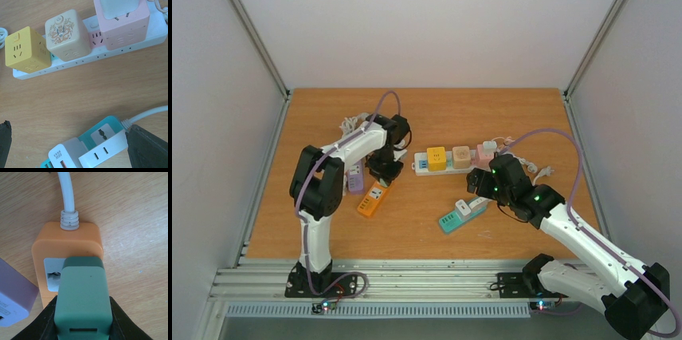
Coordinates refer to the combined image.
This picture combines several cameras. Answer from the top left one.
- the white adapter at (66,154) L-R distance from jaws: 0.4 centimetres left
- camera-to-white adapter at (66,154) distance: 17.1 centimetres
